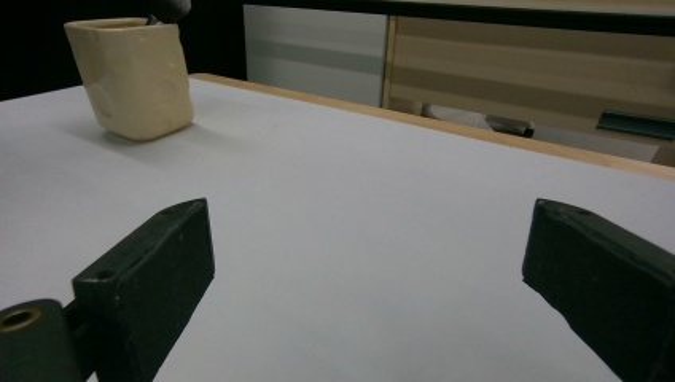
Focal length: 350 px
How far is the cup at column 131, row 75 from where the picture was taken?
The camera is separated from the cup at column 131, row 75 by 328 millimeters.

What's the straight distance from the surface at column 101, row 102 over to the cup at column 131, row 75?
Going straight from the surface at column 101, row 102 to the cup at column 131, row 75 covers 55 millimeters.

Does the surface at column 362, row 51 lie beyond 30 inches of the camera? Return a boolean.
true

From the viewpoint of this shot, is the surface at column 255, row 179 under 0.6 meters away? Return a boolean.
true

